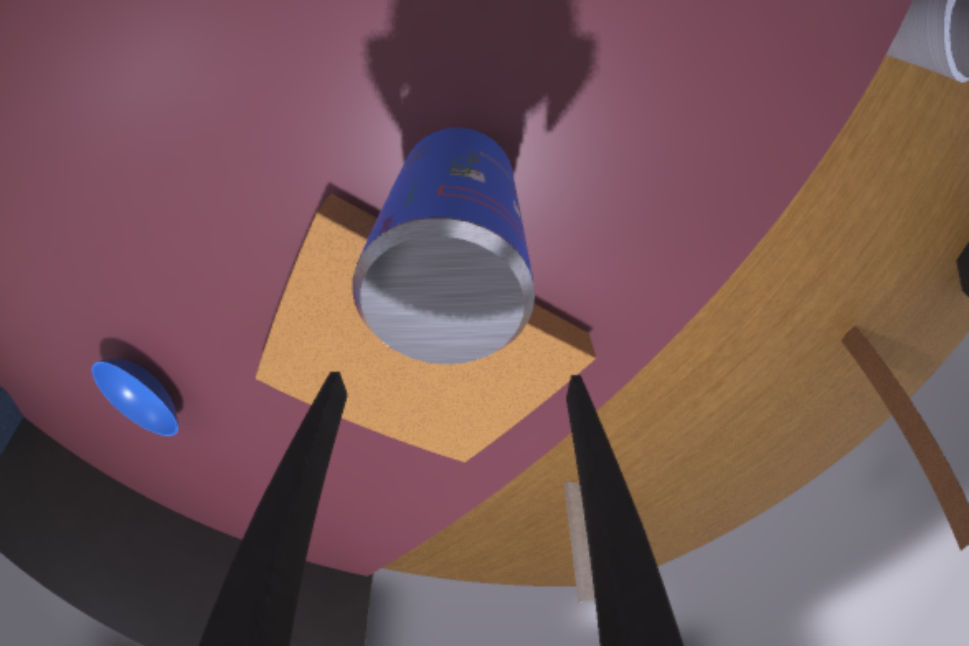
Input: The gripper must shift which way to line up with the surface at (687, 5), left or right?
Output: Right
Input: Compute the distance from the fingertips to the can. Use millimetres.
Output: Around 42 mm
Input: Tell me how much farther the gripper must advance to line up with the box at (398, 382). Use millimetres.
Output: Around 123 mm
Input: What's the range from the camera to the surface at (687, 5)? Use millimetres.
Output: Around 174 mm
Input: How far should the end effector advance along its axis to be level with the surface at (89, 70)? Use millimetres.
Output: Around 144 mm
Input: In gripper-forward terms, how far away is the surface at (697, 42) from the tips? Use millimetres.
Output: Around 149 mm
